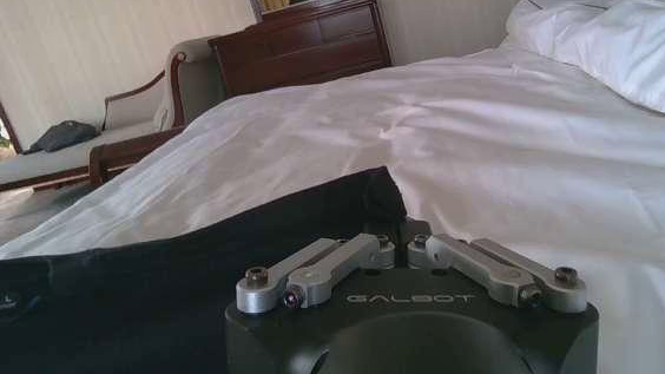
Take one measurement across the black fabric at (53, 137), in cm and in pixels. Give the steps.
Real span ≈ 47.6 cm
Edge pixels: (31, 145), (91, 125)
Span in the image = √((91 - 31)² + (145 - 125)²) = 63 px
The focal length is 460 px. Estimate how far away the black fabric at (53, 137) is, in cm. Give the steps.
Distance from the camera = focal length × real span / span in the image = 460 × 47.6 / 63 = 347.6 cm
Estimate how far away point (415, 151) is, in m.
0.669
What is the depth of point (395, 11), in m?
3.423
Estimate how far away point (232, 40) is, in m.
3.076
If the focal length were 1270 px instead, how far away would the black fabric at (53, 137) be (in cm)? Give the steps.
Distance from the camera = focal length × real span / span in the image = 1270 × 47.6 / 63 = 959.6 cm
